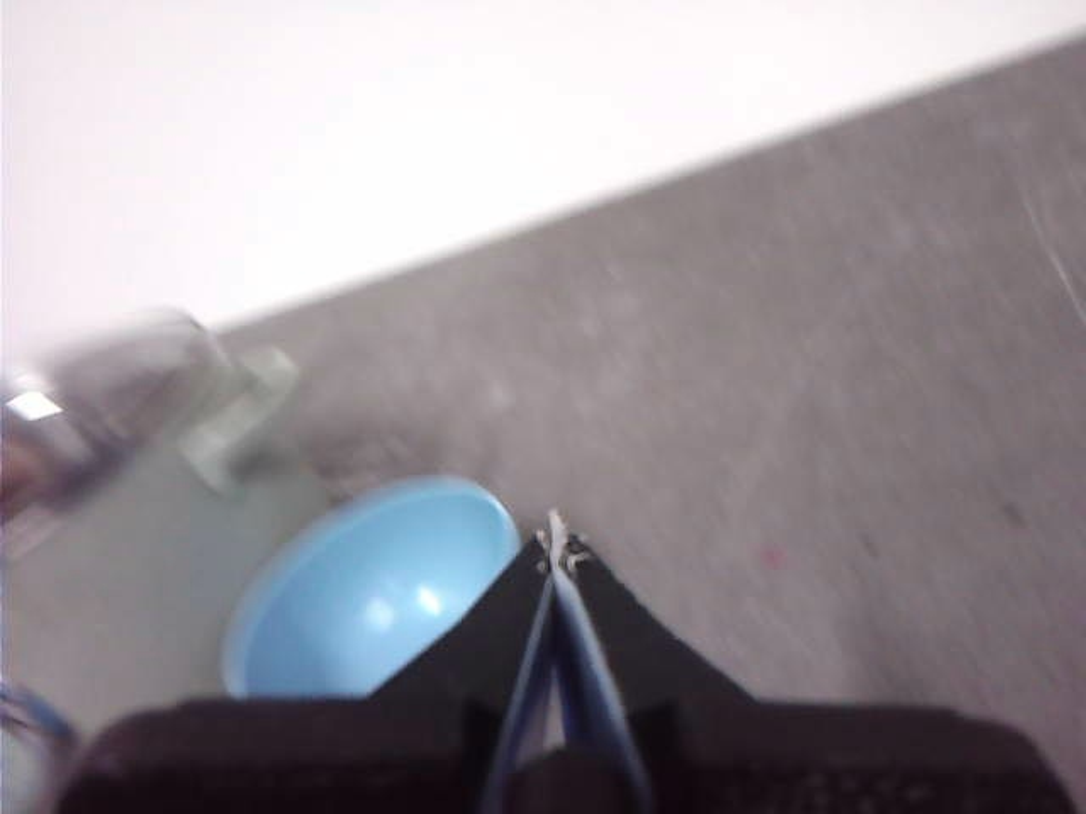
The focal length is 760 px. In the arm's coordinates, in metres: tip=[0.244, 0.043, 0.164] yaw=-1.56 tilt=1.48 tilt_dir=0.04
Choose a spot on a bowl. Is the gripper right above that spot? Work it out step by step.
Bowl: at (365, 585)
Where the gripper would land: below the image
Gap right in the image ≈ -0.126 m
Gap up in the image ≈ 0.162 m
Image right, in the arm's axes = (cos(yaw), sin(yaw)) = (cos(-1.56), sin(-1.56)) = (0.011, -1.000)
Image up, in the arm's axes = (-sin(yaw), cos(yaw)) = (1.000, 0.011)
Move = gap right * image right + gap up * image up = -0.126 * (0.011, -1.000) + 0.162 * (1.000, 0.011) = (0.161, 0.128) m
Goal = tip + move = (0.244, 0.043) + (0.161, 0.128) = (0.405, 0.171) m
Length of the move = sqrt(0.161^2 + 0.128^2) = 0.206 m
Lined up (within 0.02 m)? 0.206 >= 0.02, so no
